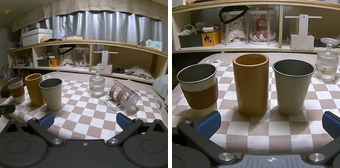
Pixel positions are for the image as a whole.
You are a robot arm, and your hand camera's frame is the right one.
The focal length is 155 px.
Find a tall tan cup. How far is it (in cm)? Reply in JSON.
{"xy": [251, 83], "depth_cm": 28.4}
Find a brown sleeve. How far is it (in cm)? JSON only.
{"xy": [200, 98], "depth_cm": 27.0}
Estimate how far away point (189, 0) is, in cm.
75.1
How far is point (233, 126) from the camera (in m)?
0.292
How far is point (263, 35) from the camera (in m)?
0.899
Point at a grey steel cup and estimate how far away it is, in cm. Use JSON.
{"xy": [292, 85], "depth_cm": 28.1}
